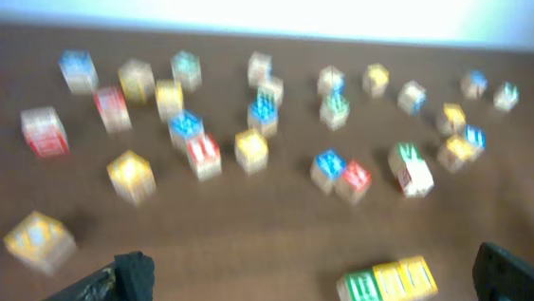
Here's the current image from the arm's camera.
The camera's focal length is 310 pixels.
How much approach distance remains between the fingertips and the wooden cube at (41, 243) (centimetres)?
12.9
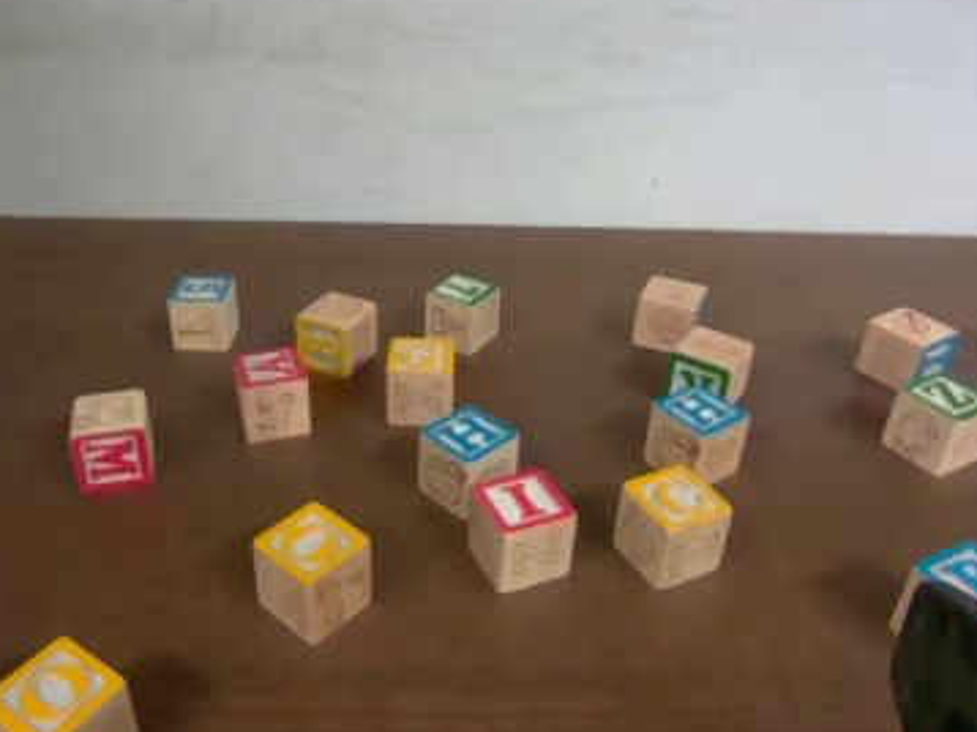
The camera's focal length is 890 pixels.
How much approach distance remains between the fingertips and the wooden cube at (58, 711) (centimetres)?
10.6
